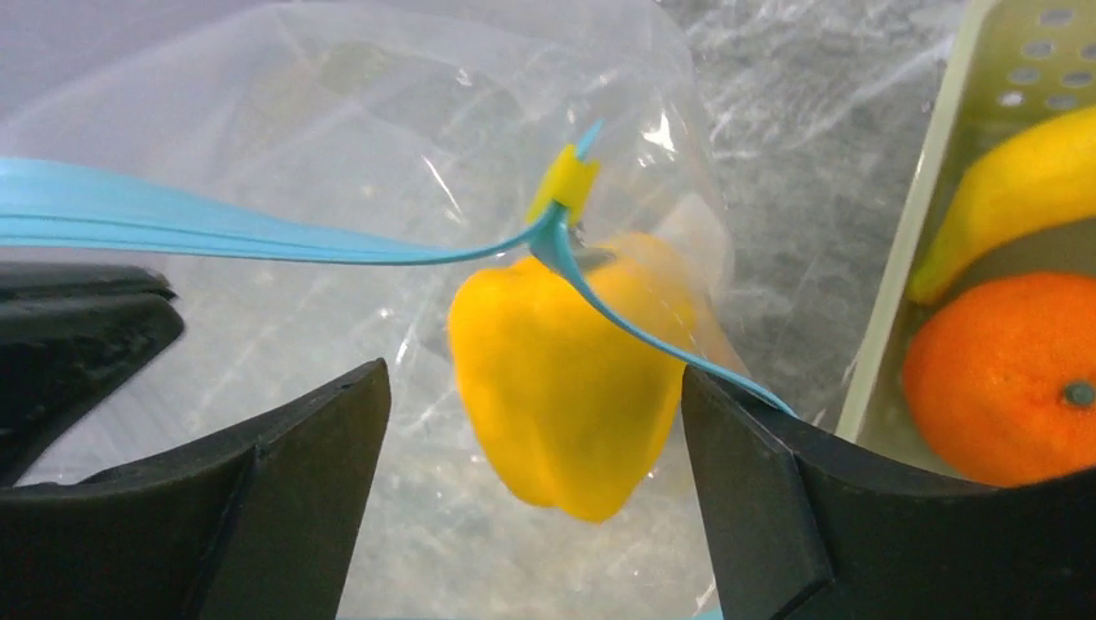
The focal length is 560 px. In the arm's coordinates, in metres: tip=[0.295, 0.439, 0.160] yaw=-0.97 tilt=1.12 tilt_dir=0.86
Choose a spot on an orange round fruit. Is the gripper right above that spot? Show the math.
Orange round fruit: at (998, 368)
Spot straight below the gripper: (690, 393)
Error right in the picture ≈ 0.112 m
Error up in the picture ≈ 0.003 m
Picture right, in the arm's axes = (cos(yaw), sin(yaw)) = (cos(-0.97), sin(-0.97)) = (0.565, -0.825)
Picture up, in the arm's axes = (-sin(yaw), cos(yaw)) = (0.825, 0.565)
Move = error right × picture right + error up × picture up = 0.112 × (0.565, -0.825) + 0.003 × (0.825, 0.565) = (0.066, -0.091) m
New position = tip + move = (0.295, 0.439) + (0.066, -0.091) = (0.361, 0.348) m
Distance to move = √(0.066² + (-0.091)²) = 0.112 m
Lined up (within 0.02 m)? 0.112 ≥ 0.02, so no
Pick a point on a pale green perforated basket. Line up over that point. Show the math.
Pale green perforated basket: at (1021, 65)
Spot straight below the gripper: (690, 393)
Error right in the picture ≈ 0.133 m
Error up in the picture ≈ 0.106 m
Picture right, in the arm's axes = (cos(yaw), sin(yaw)) = (cos(-0.97), sin(-0.97)) = (0.565, -0.825)
Picture up, in the arm's axes = (-sin(yaw), cos(yaw)) = (0.825, 0.565)
Move = error right × picture right + error up × picture up = 0.133 × (0.565, -0.825) + 0.106 × (0.825, 0.565) = (0.163, -0.050) m
New position = tip + move = (0.295, 0.439) + (0.163, -0.050) = (0.458, 0.389) m
Distance to move = √(0.163² + (-0.050)²) = 0.170 m
Lined up before the move (within 0.02 m)? 0.170 ≥ 0.02, so no
